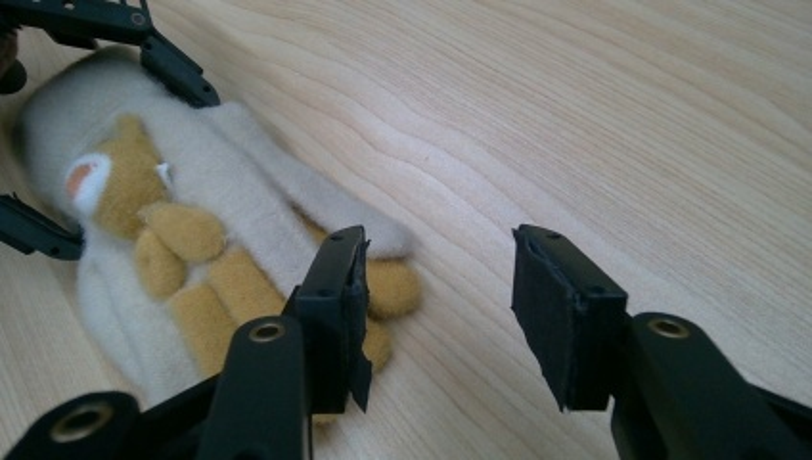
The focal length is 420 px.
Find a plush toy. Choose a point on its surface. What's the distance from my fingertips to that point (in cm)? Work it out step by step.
Where the fingertips would meet: at (438, 254), depth ≈ 11.2 cm
Plush toy: at (202, 209), depth ≈ 15.1 cm
Forward = object depth - fingertip depth = 15.1 - 11.2 = 3.9 cm
Right of the fingertips ≈ -8.3 cm
Down from the fingertips ≈ -1.4 cm
Total distance = √(forward² + right² + down²) = √(3.9² + (-8.3)² + (-1.4)²) = 9.3 cm
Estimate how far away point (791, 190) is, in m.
0.159
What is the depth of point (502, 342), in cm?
14.8
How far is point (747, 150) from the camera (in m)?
0.168
